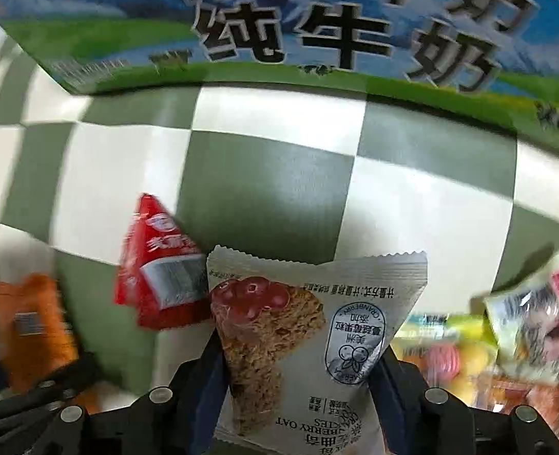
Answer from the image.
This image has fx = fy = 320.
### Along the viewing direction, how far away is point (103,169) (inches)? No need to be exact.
6

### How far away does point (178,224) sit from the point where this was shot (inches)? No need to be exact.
6

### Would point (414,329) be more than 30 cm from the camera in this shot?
No.

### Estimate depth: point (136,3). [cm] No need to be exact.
8

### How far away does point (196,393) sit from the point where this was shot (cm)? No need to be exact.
7

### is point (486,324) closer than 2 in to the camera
No.

